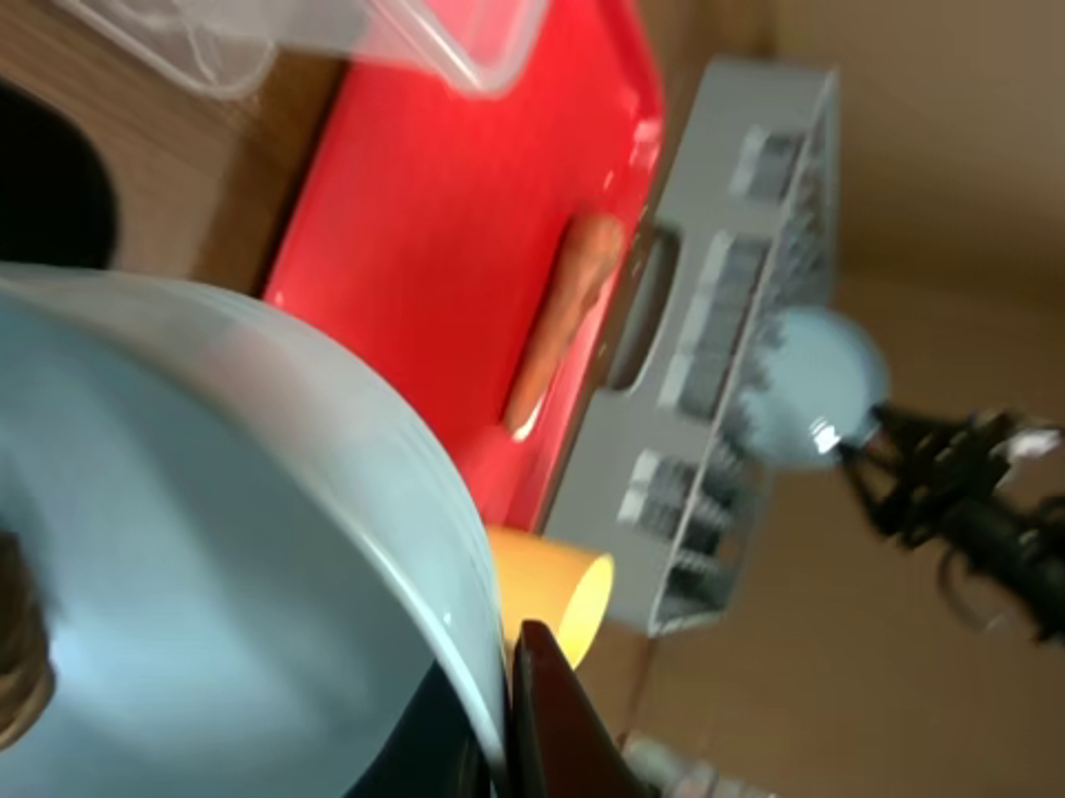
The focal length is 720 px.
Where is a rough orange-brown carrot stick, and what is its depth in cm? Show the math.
Location: (591, 251)
Edges: (529, 422), (604, 216)
Size in pixels = sqrt((604 - 529)^2 + (422 - 216)^2) = 219 px
True size ≈ 13.5 cm
Depth = focal length * true size / size in pixels = 720 * 13.5 / 219 = 44.4 cm
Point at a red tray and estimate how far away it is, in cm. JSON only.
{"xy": [453, 178], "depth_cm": 34.4}
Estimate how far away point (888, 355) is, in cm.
105.9
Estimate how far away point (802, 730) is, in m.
1.012
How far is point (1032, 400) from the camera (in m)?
0.973
